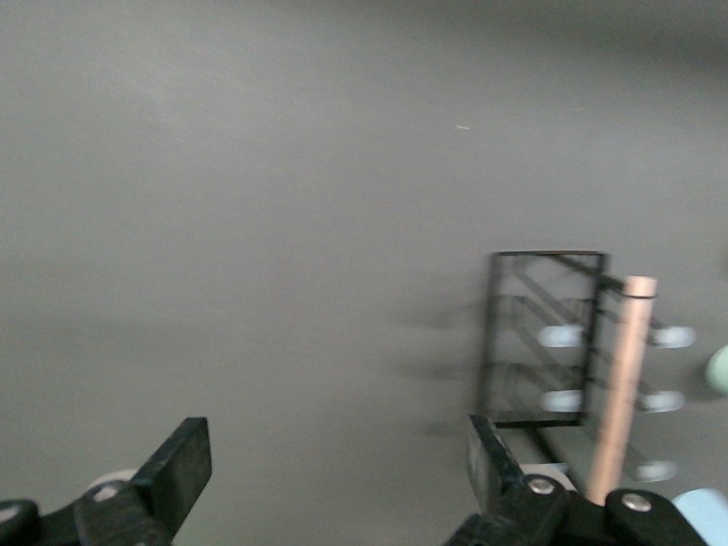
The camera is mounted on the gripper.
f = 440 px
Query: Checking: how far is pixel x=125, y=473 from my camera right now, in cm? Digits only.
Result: 56.5
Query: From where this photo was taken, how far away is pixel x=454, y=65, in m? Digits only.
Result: 0.473
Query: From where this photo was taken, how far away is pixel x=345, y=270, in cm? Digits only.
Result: 51.9
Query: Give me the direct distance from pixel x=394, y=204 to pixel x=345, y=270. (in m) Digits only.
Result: 0.095
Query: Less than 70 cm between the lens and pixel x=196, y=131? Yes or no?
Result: Yes
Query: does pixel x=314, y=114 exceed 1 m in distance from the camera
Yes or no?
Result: No
